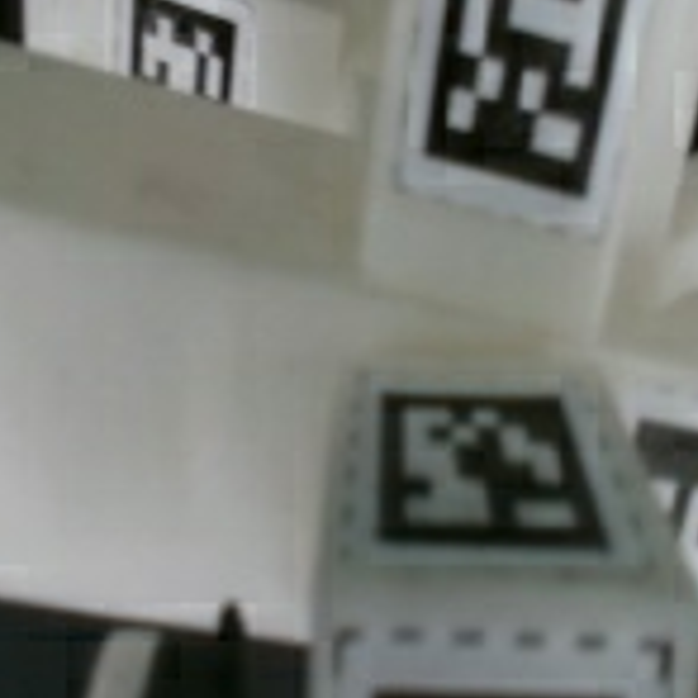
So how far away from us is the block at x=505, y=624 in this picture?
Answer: 6.1 cm
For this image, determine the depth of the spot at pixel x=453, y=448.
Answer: 7.1 cm
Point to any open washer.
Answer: Can't see any open washer
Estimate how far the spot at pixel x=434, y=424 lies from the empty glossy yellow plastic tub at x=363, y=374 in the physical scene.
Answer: Not in view
